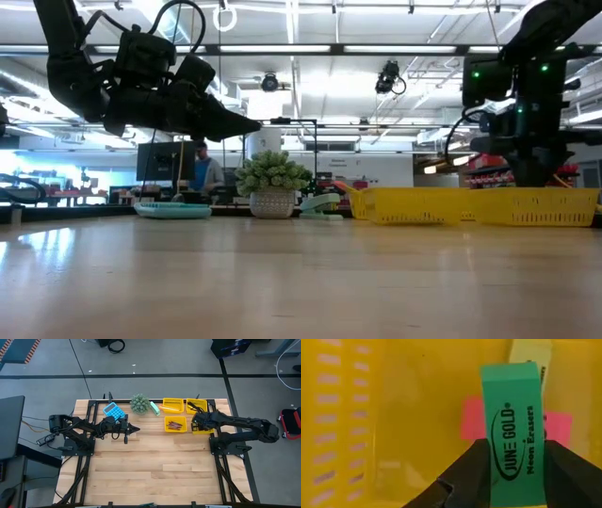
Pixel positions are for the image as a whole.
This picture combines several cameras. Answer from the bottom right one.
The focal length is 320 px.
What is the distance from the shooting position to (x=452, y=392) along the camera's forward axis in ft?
0.51

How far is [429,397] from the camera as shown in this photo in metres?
0.15

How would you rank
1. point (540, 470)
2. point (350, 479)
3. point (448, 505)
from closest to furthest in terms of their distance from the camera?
point (448, 505), point (540, 470), point (350, 479)

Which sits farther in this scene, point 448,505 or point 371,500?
point 371,500

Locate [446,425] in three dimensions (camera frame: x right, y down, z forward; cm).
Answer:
(-0.2, 0.1, 15.7)

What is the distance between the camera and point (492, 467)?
0.330 ft

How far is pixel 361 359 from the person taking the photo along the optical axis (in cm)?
14.0

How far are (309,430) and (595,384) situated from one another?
12.7 cm

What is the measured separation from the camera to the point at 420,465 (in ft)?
0.52

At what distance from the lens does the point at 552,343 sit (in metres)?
0.15

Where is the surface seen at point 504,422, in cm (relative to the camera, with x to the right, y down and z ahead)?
(1.7, 0.0, 9.9)

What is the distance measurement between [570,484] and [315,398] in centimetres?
8.6

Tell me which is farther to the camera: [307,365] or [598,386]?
[598,386]

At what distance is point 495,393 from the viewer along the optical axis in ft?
0.32

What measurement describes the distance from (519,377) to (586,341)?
0.08 m

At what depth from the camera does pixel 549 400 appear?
0.503 ft

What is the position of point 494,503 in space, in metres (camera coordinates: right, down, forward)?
(0.014, 0.025, 0.101)

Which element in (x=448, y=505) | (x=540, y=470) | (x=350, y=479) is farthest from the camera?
(x=350, y=479)

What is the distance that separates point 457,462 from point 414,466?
7.5 cm

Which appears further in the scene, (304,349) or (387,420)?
(387,420)

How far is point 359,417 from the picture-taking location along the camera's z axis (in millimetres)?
143

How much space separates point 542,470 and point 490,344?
0.08 m

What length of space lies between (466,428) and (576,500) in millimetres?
78
